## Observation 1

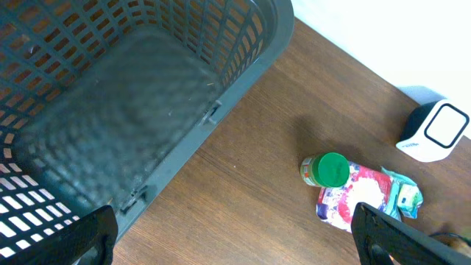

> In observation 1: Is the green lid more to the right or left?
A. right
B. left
A
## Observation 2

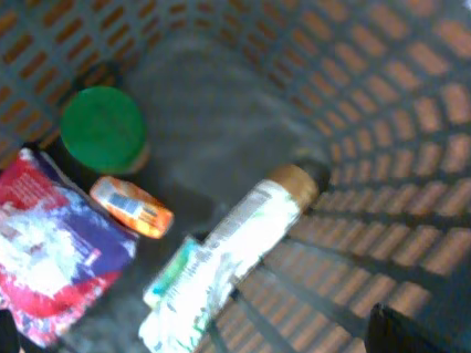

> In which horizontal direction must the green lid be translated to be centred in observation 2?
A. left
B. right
B
